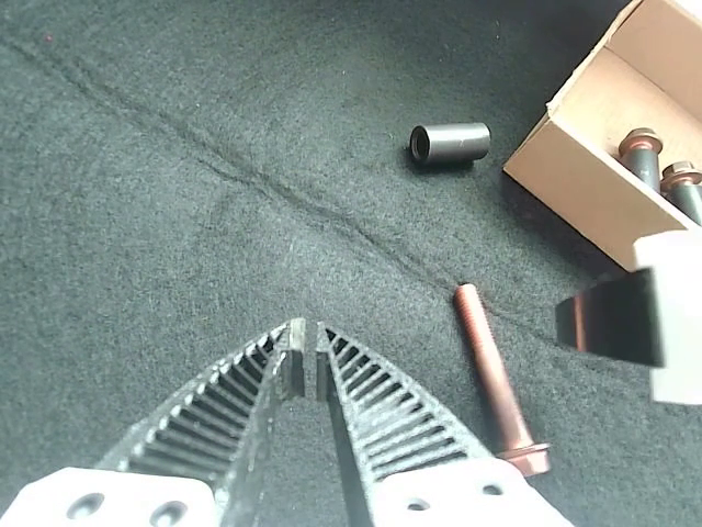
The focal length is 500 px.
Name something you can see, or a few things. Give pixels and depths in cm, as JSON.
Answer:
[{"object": "loose copper bolt", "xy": [496, 374], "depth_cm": 18.5}]

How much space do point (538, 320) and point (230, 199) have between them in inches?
5.25

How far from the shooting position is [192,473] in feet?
0.263

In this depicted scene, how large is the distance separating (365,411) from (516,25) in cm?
26.4

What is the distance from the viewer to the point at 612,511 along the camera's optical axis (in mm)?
183

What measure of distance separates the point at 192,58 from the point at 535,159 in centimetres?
15.3

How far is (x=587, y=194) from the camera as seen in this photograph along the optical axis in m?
0.216

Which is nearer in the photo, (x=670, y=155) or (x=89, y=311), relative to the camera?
(x=89, y=311)

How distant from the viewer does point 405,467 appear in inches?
3.24

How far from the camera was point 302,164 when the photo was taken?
0.657 feet

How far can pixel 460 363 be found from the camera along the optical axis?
0.618ft

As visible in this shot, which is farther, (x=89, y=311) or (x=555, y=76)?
(x=555, y=76)

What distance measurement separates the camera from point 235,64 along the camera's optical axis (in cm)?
21.3

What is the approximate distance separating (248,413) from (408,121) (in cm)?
17.0

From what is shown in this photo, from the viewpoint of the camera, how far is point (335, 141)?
21.1 cm

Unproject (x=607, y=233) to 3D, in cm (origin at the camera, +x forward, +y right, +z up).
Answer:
(22.3, 11.8, 1.0)

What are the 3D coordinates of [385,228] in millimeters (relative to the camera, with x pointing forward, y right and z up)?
(200, 17, 10)

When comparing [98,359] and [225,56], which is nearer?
[98,359]
